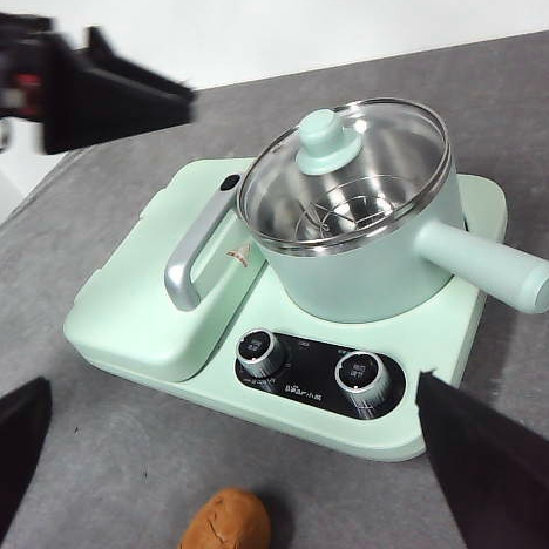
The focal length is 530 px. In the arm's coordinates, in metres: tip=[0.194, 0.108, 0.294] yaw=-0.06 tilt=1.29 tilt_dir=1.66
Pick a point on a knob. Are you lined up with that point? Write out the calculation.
Knob: at (259, 348)
Where the gripper would land if it went straight down: below the picture
Gap right in the picture ≈ -0.073 m
Gap up in the picture ≈ 0.190 m
Picture right, in the arm's axes = (cos(yaw), sin(yaw)) = (cos(-0.06), sin(-0.06)) = (0.998, -0.060)
Picture up, in the arm's axes = (-sin(yaw), cos(yaw)) = (0.060, 0.998)
Move = gap right × picture right + gap up × picture up = -0.073 × (0.998, -0.060) + 0.190 × (0.060, 0.998) = (-0.061, 0.194) m
Target = tip + move = (0.194, 0.108) + (-0.061, 0.194) = (0.133, 0.302) m
Distance to move = √((-0.061)² + 0.194²) = 0.203 m
Lined up (within 0.02 m)? 0.203 ≥ 0.02, so no
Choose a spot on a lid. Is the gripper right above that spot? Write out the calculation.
Lid: at (316, 200)
Where the gripper would land if it went straight down: below the picture
Gap right in the picture ≈ 0.003 m
Gap up in the picture ≈ 0.269 m
Picture right, in the arm's axes = (cos(yaw), sin(yaw)) = (cos(-0.06), sin(-0.06)) = (0.998, -0.060)
Picture up, in the arm's axes = (-sin(yaw), cos(yaw)) = (0.060, 0.998)
Move = gap right × picture right + gap up × picture up = 0.003 × (0.998, -0.060) + 0.269 × (0.060, 0.998) = (0.019, 0.268) m
Target = tip + move = (0.194, 0.108) + (0.019, 0.268) = (0.213, 0.376) m
Distance to move = √(0.019² + 0.268²) = 0.269 m
Lined up (within 0.02 m)? 0.269 ≥ 0.02, so no
